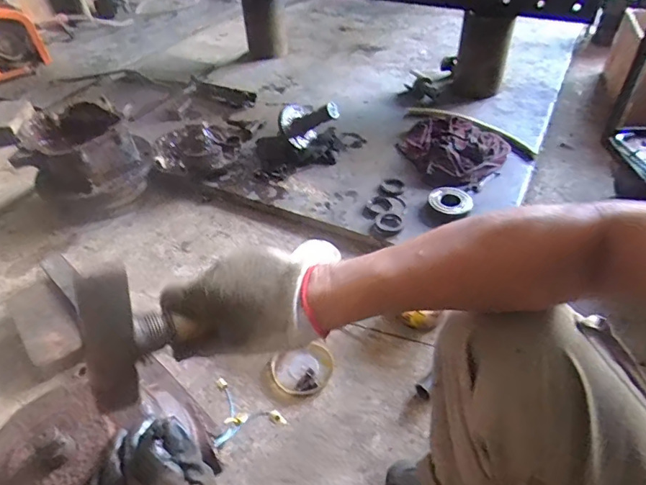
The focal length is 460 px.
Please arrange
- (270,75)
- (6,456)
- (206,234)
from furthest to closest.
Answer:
(270,75), (206,234), (6,456)

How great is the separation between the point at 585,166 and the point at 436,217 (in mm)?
511

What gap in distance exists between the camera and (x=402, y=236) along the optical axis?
1.065 meters

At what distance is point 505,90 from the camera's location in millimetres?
1588

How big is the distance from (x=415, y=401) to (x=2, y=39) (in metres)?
2.035

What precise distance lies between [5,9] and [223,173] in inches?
52.20

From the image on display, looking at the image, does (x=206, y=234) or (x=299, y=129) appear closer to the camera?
(x=206, y=234)

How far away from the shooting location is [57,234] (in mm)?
1180

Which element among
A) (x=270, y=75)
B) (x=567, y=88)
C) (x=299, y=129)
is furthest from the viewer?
(x=270, y=75)

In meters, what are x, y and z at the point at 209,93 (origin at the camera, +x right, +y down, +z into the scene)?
(-0.397, -0.521, 1.608)

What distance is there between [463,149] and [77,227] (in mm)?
1050

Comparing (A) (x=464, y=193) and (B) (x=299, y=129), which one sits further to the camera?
(B) (x=299, y=129)

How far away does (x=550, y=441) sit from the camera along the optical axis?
0.380 meters

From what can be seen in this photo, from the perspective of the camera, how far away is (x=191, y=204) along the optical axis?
1.238 metres

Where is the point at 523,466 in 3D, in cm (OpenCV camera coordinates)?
(17.1, 19.1, 39.4)

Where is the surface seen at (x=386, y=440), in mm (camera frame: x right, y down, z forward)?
(105, 329, 769)

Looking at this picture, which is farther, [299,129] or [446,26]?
[446,26]

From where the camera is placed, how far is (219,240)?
114.0 centimetres

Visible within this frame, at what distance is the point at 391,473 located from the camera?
701 millimetres

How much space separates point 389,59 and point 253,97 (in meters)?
0.628

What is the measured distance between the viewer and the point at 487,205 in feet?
3.828

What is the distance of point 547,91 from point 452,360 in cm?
142.4

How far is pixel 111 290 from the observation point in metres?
0.309
